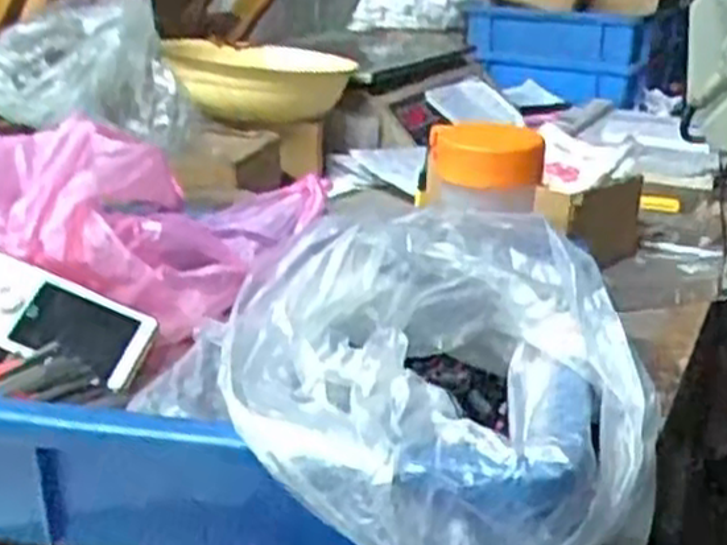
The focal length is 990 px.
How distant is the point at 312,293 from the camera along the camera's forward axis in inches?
17.40

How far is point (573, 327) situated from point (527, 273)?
0.150ft

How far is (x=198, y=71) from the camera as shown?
2.885 ft

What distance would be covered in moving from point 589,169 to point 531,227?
1.177ft

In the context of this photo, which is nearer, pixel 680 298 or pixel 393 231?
pixel 393 231

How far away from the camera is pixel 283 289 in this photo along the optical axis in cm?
43.3

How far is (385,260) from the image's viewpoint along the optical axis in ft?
1.509

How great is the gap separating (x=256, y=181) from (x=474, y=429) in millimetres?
598

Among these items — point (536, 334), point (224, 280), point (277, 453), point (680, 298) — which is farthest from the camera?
point (680, 298)

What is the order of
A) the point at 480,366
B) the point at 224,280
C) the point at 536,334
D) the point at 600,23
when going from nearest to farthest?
the point at 536,334 → the point at 480,366 → the point at 224,280 → the point at 600,23

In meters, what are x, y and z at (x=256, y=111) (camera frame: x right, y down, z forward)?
(-0.098, -0.148, 0.914)

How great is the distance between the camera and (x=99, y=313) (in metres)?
0.565

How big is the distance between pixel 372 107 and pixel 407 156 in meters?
0.071

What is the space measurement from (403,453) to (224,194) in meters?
0.459

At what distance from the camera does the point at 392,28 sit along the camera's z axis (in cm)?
146.7

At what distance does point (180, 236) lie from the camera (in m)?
0.610

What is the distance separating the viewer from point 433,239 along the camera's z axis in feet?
1.573

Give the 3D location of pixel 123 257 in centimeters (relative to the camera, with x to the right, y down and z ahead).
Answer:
(-13.7, -0.8, 56.7)

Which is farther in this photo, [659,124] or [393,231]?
[659,124]

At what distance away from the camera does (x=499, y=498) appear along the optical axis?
1.153 feet

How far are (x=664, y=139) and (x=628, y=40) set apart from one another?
0.176 meters

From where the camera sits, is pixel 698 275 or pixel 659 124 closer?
pixel 698 275

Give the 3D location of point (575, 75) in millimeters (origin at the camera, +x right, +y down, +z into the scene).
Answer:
(307, -284, 1414)
